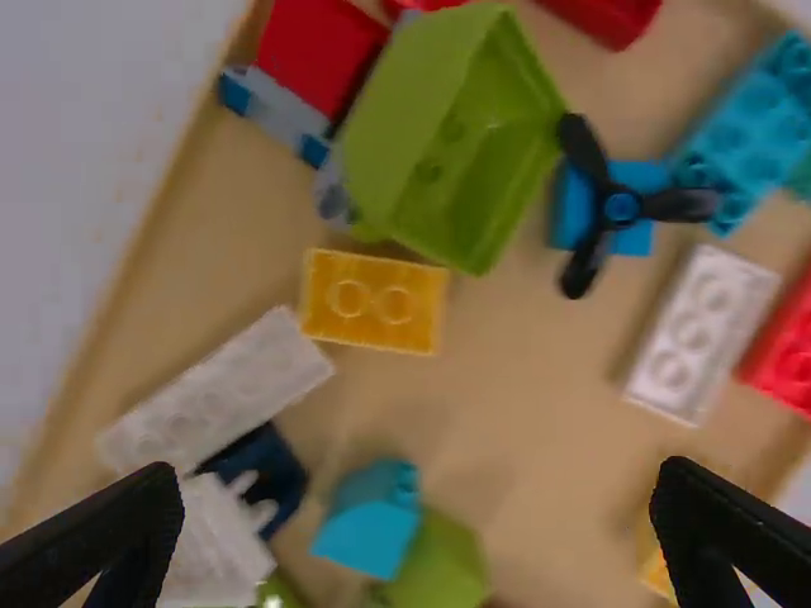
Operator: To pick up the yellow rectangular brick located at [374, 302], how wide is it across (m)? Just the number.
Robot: 0.033
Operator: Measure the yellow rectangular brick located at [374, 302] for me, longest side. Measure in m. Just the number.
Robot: 0.050
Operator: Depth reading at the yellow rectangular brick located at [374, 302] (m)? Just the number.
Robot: 0.177
